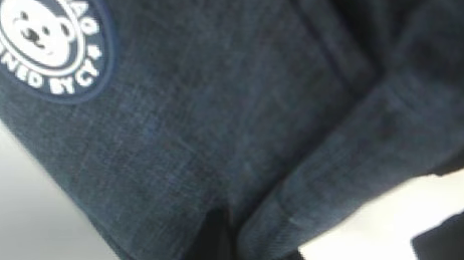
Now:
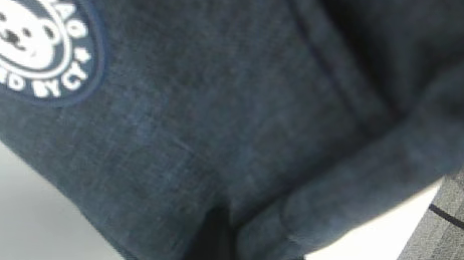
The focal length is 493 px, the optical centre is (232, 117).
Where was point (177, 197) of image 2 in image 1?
moved
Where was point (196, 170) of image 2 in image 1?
moved
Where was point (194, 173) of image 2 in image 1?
moved
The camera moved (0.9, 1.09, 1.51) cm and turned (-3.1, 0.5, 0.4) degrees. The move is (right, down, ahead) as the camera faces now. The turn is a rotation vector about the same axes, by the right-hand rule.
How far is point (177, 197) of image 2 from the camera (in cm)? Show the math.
In image 1: it moved, so can't triangulate
Depth by eye ≈ 11.7 cm
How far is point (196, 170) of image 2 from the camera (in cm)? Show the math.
In image 1: it moved, so can't triangulate
Depth by eye ≈ 11.3 cm
